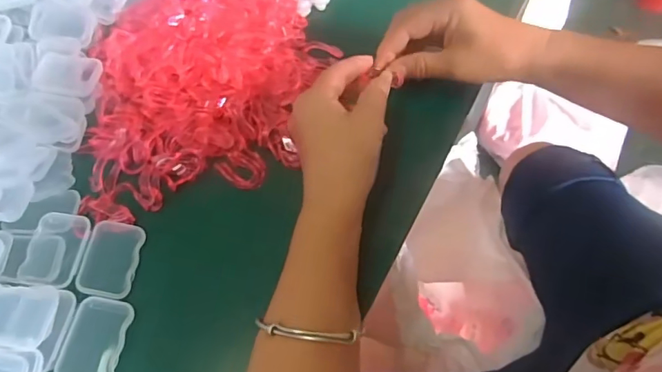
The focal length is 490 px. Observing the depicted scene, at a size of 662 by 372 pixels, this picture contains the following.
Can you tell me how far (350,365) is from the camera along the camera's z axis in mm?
321

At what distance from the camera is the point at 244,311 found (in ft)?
1.20

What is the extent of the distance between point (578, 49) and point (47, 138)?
1.330 ft

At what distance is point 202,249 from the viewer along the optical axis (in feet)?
1.23

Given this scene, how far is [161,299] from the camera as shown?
1.122 feet

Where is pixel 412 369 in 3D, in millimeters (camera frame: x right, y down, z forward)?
(87, 198, 532)

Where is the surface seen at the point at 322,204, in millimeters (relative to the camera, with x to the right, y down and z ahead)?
(-6, 12, 315)

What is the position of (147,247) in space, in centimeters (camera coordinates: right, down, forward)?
(-13.7, 4.6, 35.6)

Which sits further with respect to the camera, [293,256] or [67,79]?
[67,79]

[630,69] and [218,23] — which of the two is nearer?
[630,69]

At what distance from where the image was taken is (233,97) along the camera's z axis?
0.40 metres

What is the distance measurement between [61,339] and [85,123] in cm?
17.4

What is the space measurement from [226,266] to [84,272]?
0.10 meters

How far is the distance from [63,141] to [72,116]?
0.069 ft

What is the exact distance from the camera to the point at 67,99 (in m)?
0.39

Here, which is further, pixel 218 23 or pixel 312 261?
pixel 218 23

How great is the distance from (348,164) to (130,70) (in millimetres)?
222

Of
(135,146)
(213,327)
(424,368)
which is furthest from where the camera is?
(424,368)

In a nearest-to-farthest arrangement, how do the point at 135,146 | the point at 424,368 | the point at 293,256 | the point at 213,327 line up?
the point at 293,256, the point at 213,327, the point at 135,146, the point at 424,368

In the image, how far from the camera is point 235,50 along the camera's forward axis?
0.41m

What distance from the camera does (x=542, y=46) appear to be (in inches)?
14.63

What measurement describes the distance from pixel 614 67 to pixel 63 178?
0.42m

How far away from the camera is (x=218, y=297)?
0.36 metres
